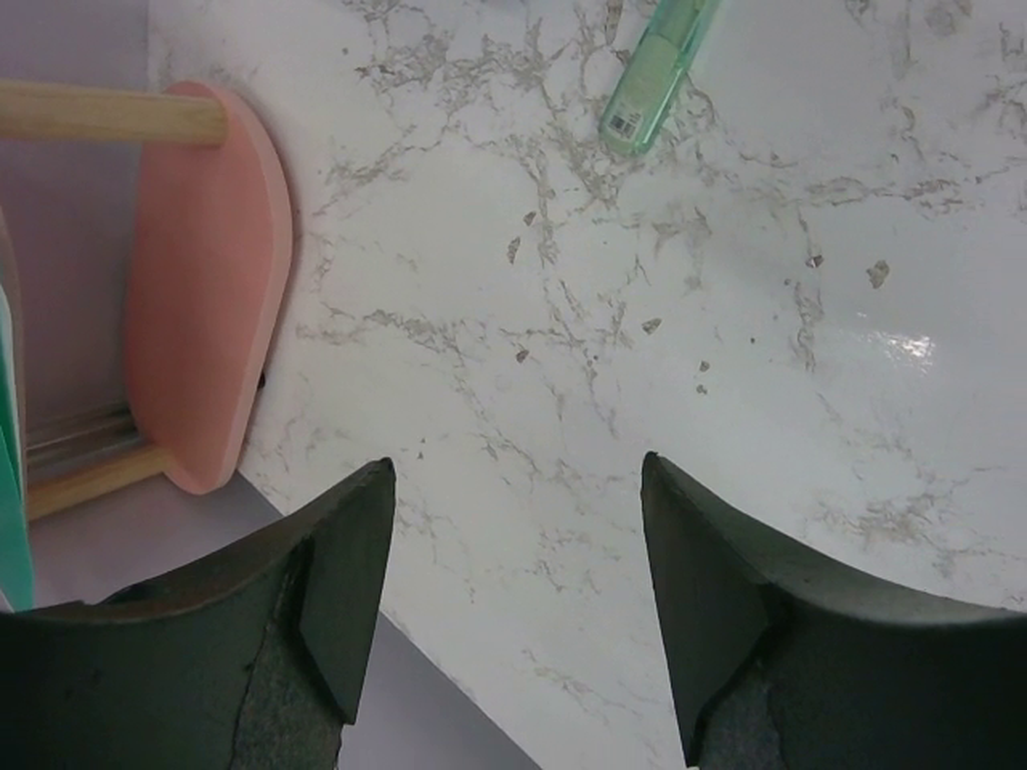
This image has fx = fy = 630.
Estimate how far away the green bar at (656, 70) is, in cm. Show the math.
Physical size ~ 2.5 cm
Edge pixels: (630, 58), (680, 82)
Apparent size = sqrt((680 - 630)**2 + (82 - 58)**2) = 55 px
Distance = focal length * physical size / apparent size = 630 * 2.5 / 55 = 28.6 cm
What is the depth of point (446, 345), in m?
0.41
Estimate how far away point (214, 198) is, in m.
0.46
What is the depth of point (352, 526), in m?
0.11
